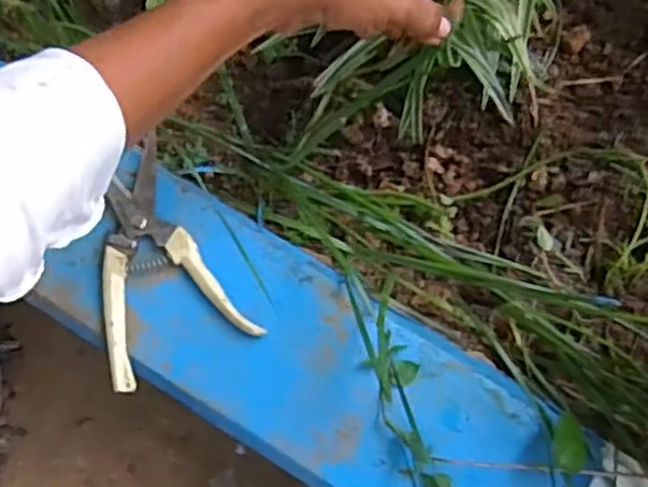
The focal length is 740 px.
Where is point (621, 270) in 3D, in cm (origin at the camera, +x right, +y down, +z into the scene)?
(23.3, 2.2, 59.6)

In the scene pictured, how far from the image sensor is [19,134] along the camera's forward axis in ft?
0.961

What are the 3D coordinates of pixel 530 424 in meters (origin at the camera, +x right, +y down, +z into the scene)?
(0.140, 0.123, 0.501)

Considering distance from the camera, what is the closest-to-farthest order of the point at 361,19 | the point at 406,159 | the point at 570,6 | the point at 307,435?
the point at 361,19
the point at 307,435
the point at 406,159
the point at 570,6

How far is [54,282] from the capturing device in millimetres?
532

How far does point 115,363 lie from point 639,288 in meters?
0.409

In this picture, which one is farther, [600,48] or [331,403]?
[600,48]

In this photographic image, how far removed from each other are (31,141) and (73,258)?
0.829ft

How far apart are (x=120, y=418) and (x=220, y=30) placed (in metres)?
0.482

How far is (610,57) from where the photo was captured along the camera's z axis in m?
0.697

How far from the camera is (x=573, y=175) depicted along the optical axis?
2.052 ft

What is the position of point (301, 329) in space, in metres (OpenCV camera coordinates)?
(-0.016, 0.060, 0.513)

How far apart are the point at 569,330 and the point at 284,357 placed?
231 millimetres

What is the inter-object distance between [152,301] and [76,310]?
0.055 m

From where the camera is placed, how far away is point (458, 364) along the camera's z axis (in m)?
0.519

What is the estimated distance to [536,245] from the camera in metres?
0.610

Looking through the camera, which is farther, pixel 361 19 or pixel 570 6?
pixel 570 6

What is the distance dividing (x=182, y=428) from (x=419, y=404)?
30.5 centimetres

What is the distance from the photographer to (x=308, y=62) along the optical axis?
62.3cm

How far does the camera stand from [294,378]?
1.651 ft

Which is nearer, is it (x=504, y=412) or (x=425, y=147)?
(x=504, y=412)

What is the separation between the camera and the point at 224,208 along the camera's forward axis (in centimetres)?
54.5

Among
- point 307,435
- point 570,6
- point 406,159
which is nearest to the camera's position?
point 307,435
